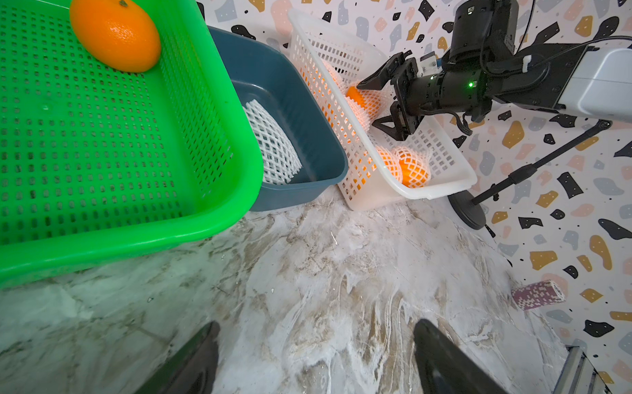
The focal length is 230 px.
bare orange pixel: 114,32
